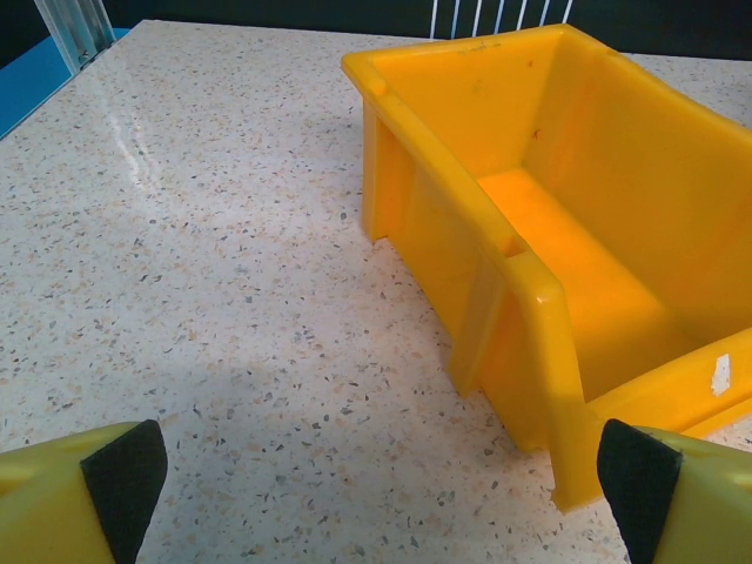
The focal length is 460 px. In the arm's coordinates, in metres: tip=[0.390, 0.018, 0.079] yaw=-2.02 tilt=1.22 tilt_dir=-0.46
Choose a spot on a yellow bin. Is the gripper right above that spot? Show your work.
Yellow bin: pixel (562, 200)
Where the gripper would land: (371, 537)
Offset right in the image ≈ 0.099 m
Offset up in the image ≈ 0.163 m
Image right, in the arm's axes = (cos(yaw), sin(yaw)) = (cos(-2.02), sin(-2.02)) = (-0.434, -0.901)
Image up, in the arm's axes = (-sin(yaw), cos(yaw)) = (0.901, -0.434)
Move = offset right × image right + offset up × image up = 0.099 × (-0.434, -0.901) + 0.163 × (0.901, -0.434) = (0.104, -0.160) m
New position = tip + move = (0.390, 0.018) + (0.104, -0.160) = (0.494, -0.142) m
Distance to move = √(0.104² + (-0.160)²) = 0.191 m
Lined up (within 0.02 m)? 0.191 ≥ 0.02, so no
